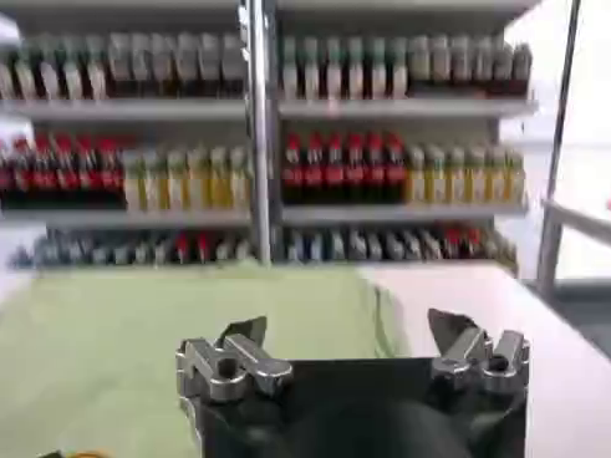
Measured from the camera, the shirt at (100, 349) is 0.403 m away.
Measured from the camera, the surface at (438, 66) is 1.033 m away.
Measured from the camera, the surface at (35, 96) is 1.045 m away.
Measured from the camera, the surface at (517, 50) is 1.023 m away.
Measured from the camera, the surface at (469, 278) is 0.522 m away.
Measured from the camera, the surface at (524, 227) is 1.953 m away.
